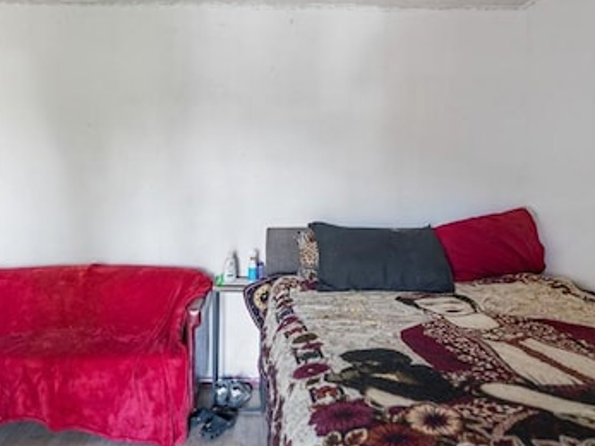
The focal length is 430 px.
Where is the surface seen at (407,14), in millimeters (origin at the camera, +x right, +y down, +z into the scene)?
(699, -1363, 2793)

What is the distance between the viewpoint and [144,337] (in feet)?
7.46

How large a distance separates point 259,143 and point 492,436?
2148mm

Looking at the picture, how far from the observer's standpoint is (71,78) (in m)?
2.60

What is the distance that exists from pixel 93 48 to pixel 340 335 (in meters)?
2.33

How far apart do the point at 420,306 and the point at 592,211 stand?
1174 millimetres

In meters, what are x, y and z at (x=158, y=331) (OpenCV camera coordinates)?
(-0.75, 0.58, 2.29)

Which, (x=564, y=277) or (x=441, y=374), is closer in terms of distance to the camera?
(x=441, y=374)

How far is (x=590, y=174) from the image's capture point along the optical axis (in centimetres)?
243

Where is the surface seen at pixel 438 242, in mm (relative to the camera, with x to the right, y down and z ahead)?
(764, 100, 2473)

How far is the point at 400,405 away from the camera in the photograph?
1.08 m

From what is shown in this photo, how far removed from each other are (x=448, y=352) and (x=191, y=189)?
6.05 ft

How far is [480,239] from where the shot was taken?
260 centimetres

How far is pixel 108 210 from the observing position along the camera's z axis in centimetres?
269

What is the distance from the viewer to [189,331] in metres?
2.17

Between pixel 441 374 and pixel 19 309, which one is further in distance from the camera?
pixel 19 309

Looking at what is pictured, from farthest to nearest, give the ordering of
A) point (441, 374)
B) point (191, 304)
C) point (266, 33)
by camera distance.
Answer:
1. point (266, 33)
2. point (191, 304)
3. point (441, 374)

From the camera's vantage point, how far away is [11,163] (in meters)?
2.61

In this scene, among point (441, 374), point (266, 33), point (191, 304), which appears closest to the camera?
point (441, 374)

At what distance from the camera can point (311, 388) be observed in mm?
1208

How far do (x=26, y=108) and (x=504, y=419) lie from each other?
2.93 m

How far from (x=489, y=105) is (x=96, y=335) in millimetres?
2789

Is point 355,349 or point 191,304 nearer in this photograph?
point 355,349
